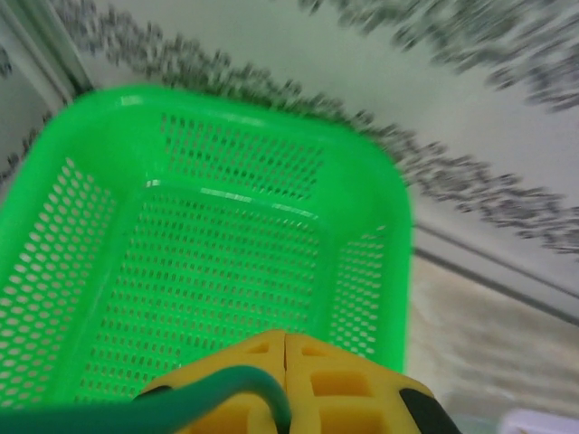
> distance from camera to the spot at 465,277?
Approximately 347 millimeters.
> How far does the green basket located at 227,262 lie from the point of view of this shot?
Approximately 321 millimeters.
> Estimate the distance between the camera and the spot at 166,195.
Approximately 333 millimeters.
